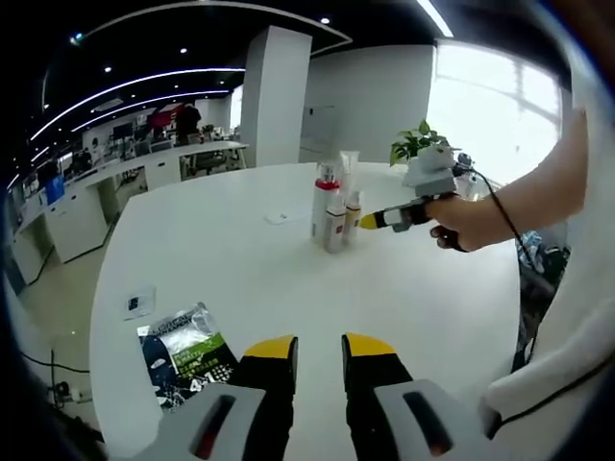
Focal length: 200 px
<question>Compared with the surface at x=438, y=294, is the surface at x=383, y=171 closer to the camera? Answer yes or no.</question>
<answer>no</answer>
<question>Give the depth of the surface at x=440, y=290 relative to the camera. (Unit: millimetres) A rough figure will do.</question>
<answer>324</answer>
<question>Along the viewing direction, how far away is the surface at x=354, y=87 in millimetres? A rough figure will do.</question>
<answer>2358</answer>
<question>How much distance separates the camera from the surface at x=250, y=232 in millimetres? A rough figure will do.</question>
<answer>430</answer>
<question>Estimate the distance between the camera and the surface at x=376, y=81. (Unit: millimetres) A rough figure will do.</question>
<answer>2077</answer>
